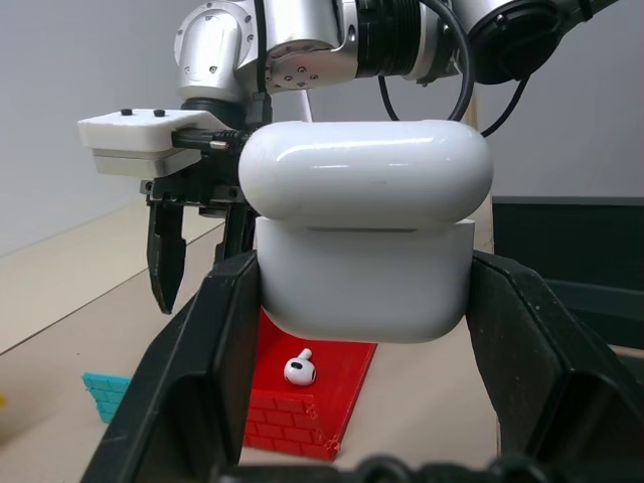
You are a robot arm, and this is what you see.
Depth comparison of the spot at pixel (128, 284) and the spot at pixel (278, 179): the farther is the spot at pixel (128, 284).
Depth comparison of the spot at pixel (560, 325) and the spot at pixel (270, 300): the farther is the spot at pixel (270, 300).
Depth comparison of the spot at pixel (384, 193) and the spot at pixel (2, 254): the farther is the spot at pixel (2, 254).
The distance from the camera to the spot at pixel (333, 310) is 89 mm.
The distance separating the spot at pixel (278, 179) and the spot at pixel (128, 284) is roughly 404 mm.
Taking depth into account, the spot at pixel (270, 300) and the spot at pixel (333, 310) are 15 mm apart.
